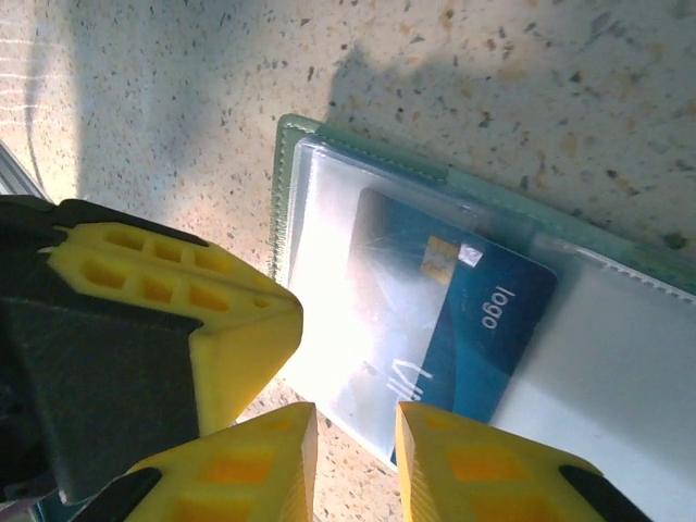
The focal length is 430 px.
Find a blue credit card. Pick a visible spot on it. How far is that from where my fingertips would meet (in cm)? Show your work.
Where the fingertips would meet: pixel (355, 423), depth ≈ 9.3 cm
Blue credit card: pixel (452, 303), depth ≈ 10.8 cm
Ahead = object depth − fingertip depth = 10.8 − 9.3 = 1.5 cm
Right of the fingertips ≈ 2.5 cm
Down from the fingertips ≈ -2.5 cm
Total distance = √(ahead² + right² + down²) = √(1.5² + 2.5² + (-2.5)²) = 3.8 cm
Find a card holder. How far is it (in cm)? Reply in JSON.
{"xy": [600, 390], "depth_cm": 9.1}
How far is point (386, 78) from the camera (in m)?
0.113
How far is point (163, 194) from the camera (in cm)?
21.7
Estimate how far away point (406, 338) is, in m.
0.121
